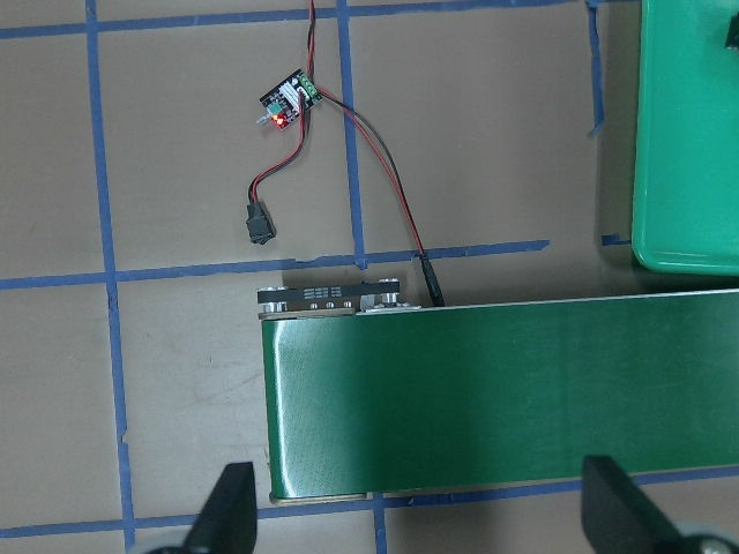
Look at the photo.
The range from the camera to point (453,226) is 21 inches.
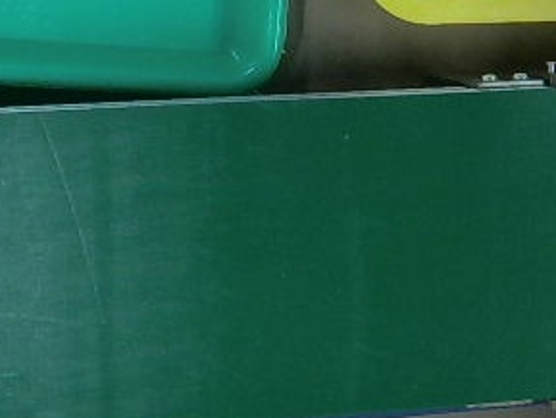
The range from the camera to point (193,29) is 18 inches.
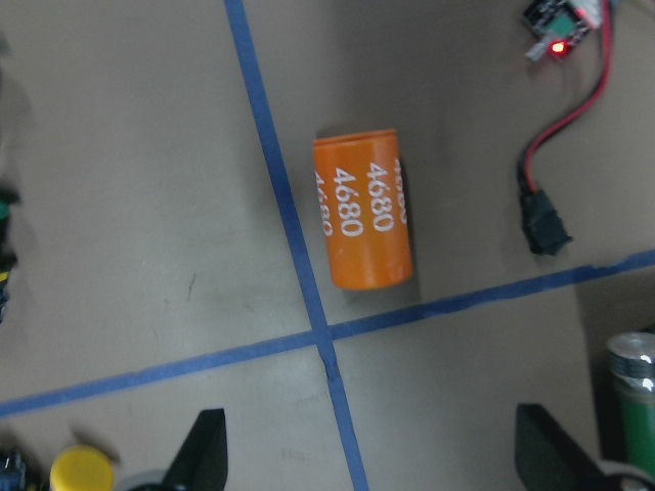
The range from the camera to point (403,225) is 10 inches.
